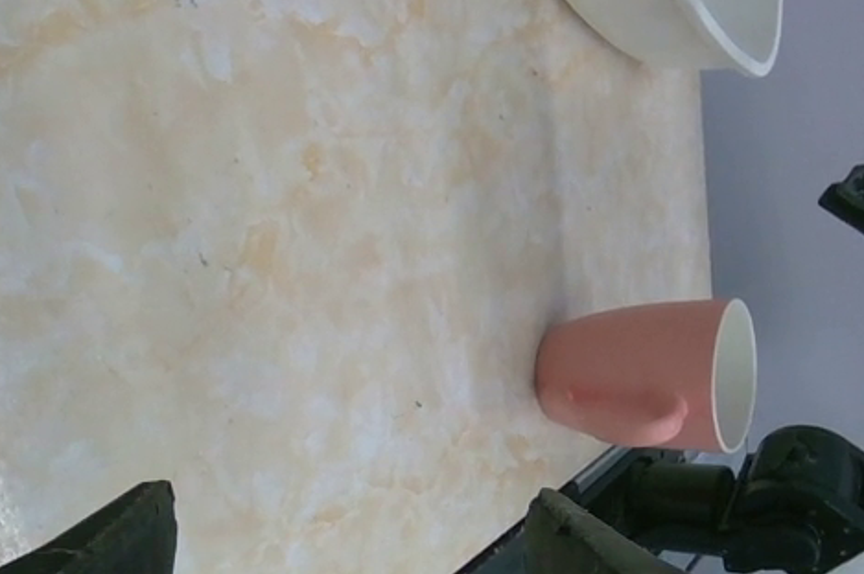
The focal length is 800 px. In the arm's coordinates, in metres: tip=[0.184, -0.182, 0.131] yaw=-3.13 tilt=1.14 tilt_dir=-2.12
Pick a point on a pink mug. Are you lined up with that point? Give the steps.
Pink mug: at (647, 368)
Where the gripper would land if lowered straight down: (24, 474)
Error right in the picture ~ 0.296 m
Error up in the picture ~ 0.041 m
Picture right, in the arm's axes = (cos(yaw), sin(yaw)) = (cos(-3.13), sin(-3.13)) = (-1.000, -0.012)
Picture up, in the arm's axes = (-sin(yaw), cos(yaw)) = (0.012, -1.000)
Move = error right * picture right + error up * picture up = 0.296 * (-1.000, -0.012) + 0.041 * (0.012, -1.000) = (-0.296, -0.045) m
Goal = tip + move = (0.184, -0.182) + (-0.296, -0.045) = (-0.112, -0.227) m
Distance to move = sqrt((-0.296)**2 + (-0.045)**2) = 0.299 m
Lined up (within 0.02 m)? 0.299 >= 0.02, so no
